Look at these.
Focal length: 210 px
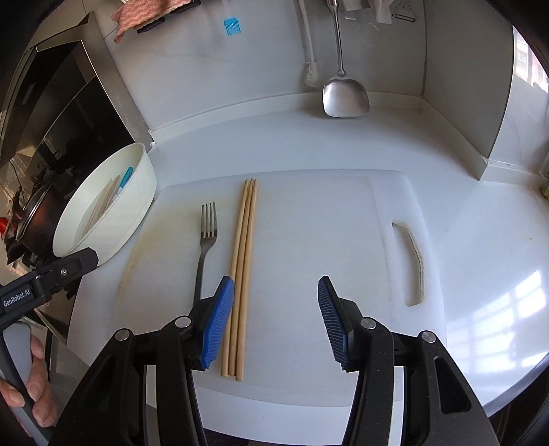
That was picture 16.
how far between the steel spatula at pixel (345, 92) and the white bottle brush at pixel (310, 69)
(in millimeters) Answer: Just about 101 mm.
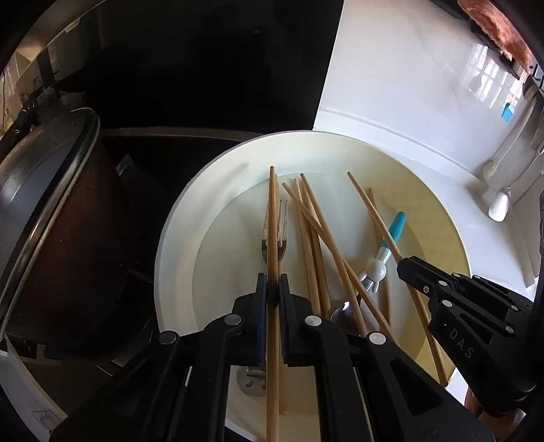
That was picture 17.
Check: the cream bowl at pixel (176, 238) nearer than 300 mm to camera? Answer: yes
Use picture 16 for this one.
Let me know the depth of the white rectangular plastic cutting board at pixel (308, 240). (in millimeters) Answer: The depth is 220 mm.
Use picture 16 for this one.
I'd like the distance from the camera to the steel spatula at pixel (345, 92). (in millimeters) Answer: It's about 328 mm away.
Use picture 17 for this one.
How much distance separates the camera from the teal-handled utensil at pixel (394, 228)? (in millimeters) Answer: The teal-handled utensil at pixel (394, 228) sits about 195 mm away.
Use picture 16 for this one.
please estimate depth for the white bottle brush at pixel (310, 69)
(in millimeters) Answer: Approximately 347 mm.
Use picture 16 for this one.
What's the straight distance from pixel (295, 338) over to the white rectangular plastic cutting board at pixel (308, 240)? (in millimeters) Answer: Best guess: 101 mm.
